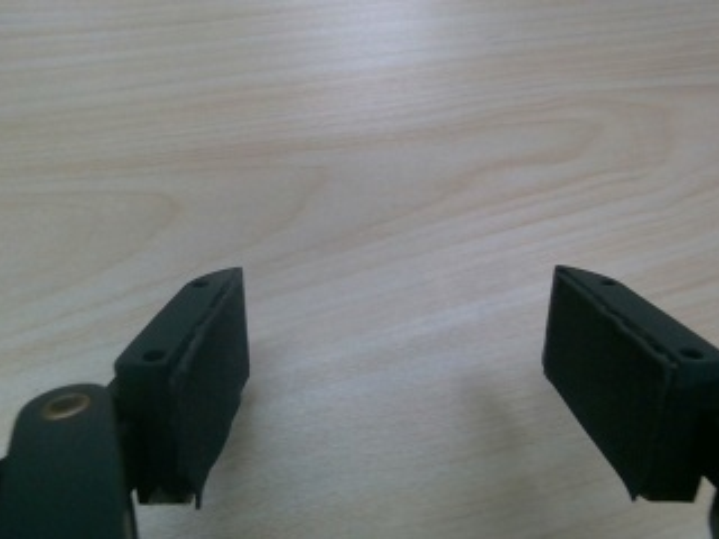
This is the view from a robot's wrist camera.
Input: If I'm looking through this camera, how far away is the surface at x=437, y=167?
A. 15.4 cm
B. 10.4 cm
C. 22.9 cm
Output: A.
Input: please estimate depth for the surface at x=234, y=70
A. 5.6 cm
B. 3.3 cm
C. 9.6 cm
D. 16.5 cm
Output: D.
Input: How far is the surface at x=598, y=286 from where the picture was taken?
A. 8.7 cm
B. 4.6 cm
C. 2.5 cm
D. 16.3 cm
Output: A.
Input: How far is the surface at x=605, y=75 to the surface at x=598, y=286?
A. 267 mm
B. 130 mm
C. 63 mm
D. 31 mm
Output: B.
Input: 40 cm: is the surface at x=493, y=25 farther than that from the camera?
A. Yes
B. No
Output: B.
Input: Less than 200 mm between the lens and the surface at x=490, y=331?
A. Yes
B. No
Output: A.
